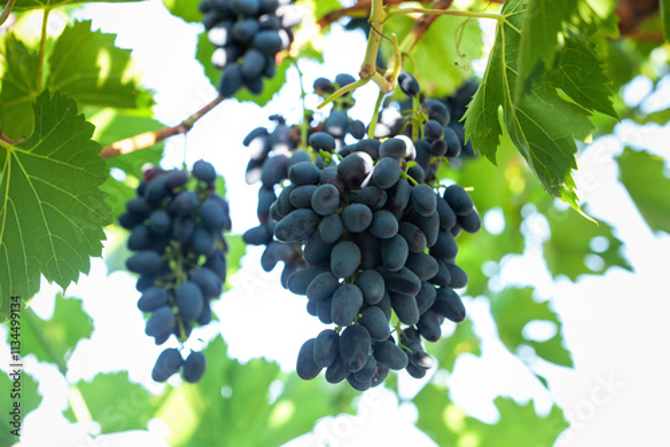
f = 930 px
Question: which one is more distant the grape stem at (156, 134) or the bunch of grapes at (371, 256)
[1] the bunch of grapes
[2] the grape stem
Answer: [2]

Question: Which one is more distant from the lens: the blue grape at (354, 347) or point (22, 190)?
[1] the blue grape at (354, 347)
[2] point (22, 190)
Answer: [2]

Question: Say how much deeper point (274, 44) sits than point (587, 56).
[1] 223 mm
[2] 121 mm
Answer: [1]

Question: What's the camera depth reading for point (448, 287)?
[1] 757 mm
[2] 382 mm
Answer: [1]

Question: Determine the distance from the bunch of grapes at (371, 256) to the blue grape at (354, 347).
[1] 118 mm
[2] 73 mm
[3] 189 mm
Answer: [2]

